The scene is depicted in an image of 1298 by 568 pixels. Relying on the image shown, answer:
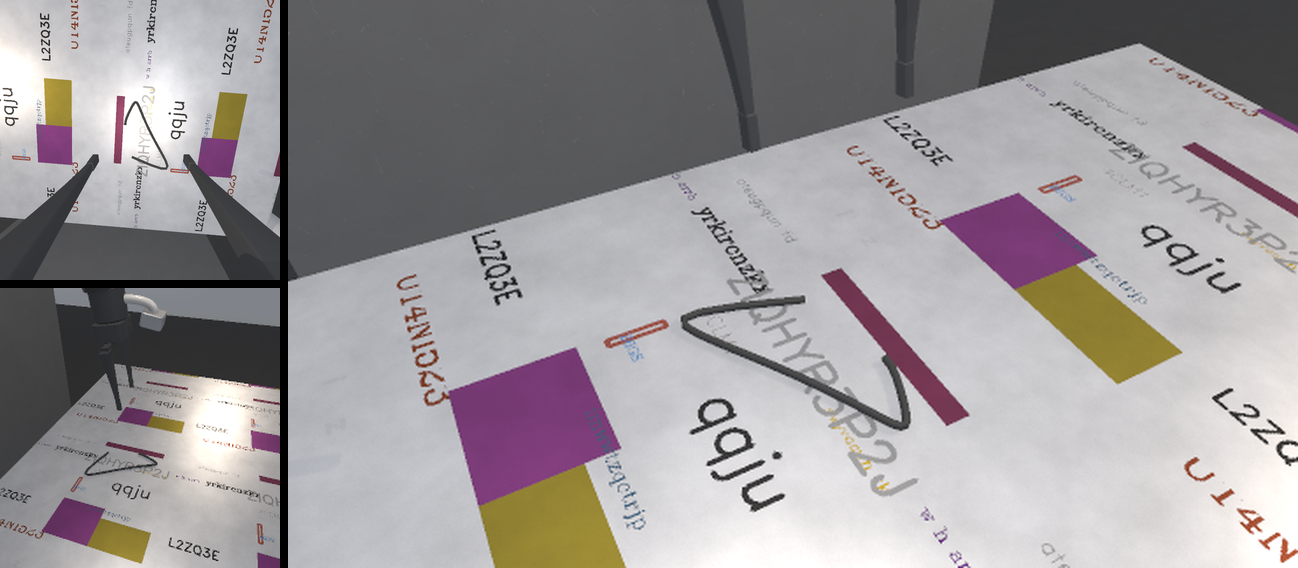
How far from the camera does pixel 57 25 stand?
29.9 centimetres

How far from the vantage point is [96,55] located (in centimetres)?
30.8

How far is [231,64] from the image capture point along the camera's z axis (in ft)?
1.003

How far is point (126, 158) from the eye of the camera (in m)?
0.348

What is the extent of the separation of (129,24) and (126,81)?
113 mm

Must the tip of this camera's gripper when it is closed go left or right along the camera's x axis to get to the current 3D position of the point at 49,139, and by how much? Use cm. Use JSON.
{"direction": "left", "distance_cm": 22.0}

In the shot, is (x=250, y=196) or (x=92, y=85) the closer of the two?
(x=92, y=85)

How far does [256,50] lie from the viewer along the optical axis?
0.300m

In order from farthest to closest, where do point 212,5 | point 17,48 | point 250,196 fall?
1. point 250,196
2. point 17,48
3. point 212,5

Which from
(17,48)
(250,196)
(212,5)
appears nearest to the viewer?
(212,5)

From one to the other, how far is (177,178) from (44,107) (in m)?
0.361

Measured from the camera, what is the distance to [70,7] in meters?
0.292

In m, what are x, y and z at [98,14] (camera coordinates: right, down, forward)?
(-0.087, -0.261, 0.294)

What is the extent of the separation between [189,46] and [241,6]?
0.403 ft

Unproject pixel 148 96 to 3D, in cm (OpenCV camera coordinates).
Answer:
(1.9, -9.8, 32.1)

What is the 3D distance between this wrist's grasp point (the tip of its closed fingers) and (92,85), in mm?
244

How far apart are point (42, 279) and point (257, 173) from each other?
28.84 inches

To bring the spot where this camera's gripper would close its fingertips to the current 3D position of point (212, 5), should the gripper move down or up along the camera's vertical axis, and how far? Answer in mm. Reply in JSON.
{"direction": "up", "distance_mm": 292}

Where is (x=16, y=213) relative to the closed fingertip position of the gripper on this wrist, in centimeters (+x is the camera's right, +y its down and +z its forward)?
(-33.2, 17.9, 22.8)

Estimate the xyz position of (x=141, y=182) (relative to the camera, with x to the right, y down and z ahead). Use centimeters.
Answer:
(0.4, 10.7, 35.8)

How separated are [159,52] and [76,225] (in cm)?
81.2

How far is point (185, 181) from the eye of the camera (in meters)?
0.355

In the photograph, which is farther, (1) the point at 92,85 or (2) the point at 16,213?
(2) the point at 16,213

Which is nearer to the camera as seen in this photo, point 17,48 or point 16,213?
point 17,48

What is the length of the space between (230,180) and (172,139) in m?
0.181

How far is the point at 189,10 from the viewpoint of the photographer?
11.40 inches

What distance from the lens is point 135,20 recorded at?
29.4cm
